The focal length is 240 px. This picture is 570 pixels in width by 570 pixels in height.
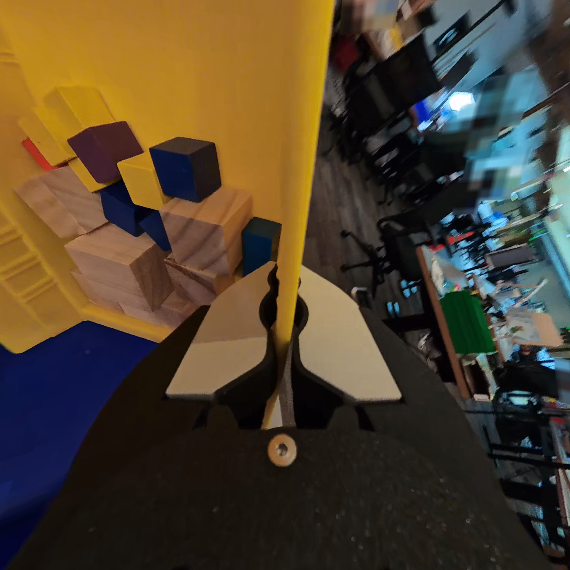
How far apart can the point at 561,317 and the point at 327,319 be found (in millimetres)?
6768

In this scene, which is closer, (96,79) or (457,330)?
(96,79)

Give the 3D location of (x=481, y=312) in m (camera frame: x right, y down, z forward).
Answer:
(1.001, 0.140, 1.217)

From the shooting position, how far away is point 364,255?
8.052 feet

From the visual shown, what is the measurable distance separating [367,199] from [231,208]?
10.628 feet

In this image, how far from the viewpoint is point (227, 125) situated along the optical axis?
12.7 cm

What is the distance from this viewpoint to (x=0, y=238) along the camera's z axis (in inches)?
6.02

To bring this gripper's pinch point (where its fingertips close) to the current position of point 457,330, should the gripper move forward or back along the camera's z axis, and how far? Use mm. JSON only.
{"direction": "forward", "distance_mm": 976}

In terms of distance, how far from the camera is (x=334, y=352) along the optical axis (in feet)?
0.249

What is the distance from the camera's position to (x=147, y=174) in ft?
0.431

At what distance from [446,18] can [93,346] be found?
680.2 centimetres

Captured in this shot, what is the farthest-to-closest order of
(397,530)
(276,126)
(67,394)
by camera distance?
(67,394)
(276,126)
(397,530)

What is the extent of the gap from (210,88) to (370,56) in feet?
8.950

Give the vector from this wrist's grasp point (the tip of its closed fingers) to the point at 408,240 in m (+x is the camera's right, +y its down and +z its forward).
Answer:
(1.021, -0.353, 1.826)

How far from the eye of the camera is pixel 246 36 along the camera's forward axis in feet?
0.338

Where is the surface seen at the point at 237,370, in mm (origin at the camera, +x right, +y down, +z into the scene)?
(-14, 25, 70)

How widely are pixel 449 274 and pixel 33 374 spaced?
6.032 ft

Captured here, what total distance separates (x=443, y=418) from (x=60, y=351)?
0.306m

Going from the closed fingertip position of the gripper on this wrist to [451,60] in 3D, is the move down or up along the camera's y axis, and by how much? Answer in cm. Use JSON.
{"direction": "up", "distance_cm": 414.4}

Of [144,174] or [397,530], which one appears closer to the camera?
[397,530]

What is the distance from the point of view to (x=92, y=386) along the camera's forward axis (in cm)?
23.6

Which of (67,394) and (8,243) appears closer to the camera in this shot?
(8,243)

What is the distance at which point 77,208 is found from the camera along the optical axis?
0.159m

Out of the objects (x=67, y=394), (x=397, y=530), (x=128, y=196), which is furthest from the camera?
(x=67, y=394)

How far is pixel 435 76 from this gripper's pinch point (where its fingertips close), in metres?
2.599

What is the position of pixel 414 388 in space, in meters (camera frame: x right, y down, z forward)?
(0.036, 0.029, 0.066)

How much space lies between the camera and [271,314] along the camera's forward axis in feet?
0.344
